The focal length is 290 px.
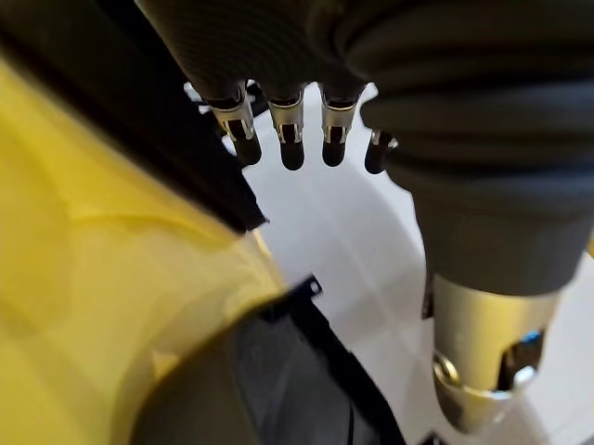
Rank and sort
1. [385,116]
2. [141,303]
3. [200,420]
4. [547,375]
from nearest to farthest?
[385,116] → [200,420] → [141,303] → [547,375]

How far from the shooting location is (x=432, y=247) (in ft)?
0.218

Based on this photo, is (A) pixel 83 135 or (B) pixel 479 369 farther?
(A) pixel 83 135

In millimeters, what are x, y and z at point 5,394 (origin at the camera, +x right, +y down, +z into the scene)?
(-86, 45, 81)

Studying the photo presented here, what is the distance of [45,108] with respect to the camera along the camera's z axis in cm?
11.3

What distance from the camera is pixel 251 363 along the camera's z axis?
0.425 ft

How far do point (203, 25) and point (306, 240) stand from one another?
59.8 centimetres

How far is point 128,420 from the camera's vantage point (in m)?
0.101

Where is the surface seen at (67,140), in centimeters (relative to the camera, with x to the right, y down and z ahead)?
(-9.7, -4.1, 12.0)

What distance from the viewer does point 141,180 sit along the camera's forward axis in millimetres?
148

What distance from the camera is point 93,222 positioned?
4.85 inches

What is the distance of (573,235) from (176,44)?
0.318 ft

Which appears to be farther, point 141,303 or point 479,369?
point 141,303

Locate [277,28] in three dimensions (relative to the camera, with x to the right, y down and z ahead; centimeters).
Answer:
(-0.6, -4.7, 6.5)

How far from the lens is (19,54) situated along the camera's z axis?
102 millimetres

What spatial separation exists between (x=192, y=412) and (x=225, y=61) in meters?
0.112

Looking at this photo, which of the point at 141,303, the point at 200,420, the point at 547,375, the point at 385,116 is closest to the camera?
the point at 385,116

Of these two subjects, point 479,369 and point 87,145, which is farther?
point 87,145

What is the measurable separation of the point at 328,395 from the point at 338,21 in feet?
0.528

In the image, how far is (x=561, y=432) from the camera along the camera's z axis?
1.610 ft

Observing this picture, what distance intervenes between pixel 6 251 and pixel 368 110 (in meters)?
0.118

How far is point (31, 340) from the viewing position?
0.091 meters

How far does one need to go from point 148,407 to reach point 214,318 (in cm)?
4.7
